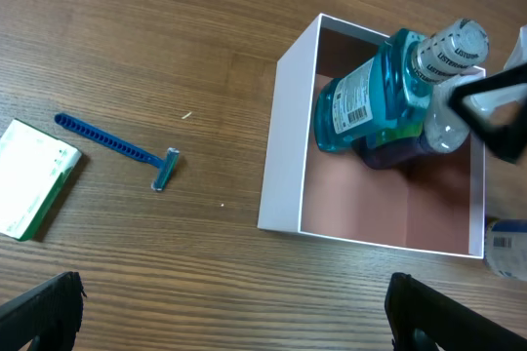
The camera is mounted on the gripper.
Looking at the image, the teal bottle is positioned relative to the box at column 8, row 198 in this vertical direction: up.
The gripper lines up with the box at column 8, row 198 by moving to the left.
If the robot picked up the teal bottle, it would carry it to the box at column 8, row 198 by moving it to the left in the frame.
